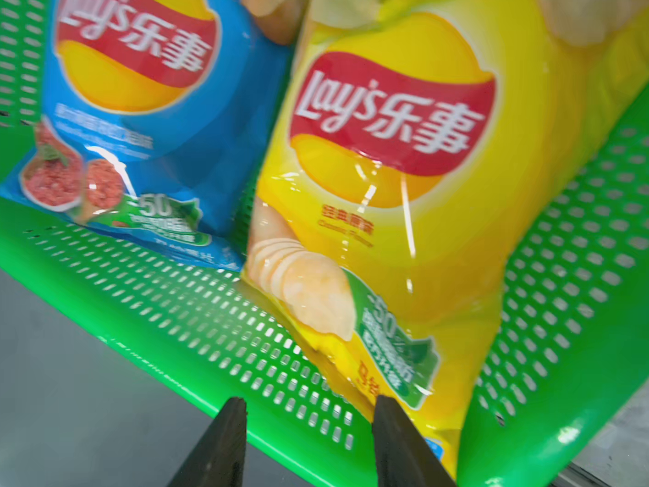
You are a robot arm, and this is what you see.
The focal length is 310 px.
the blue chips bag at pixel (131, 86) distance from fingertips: 157 mm.
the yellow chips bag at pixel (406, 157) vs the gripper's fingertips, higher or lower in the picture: Higher.
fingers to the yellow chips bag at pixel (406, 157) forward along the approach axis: 58 mm.
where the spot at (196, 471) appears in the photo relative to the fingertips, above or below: Below.
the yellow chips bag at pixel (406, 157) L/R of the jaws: Right.
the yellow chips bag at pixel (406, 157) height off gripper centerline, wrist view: Up by 58 mm.
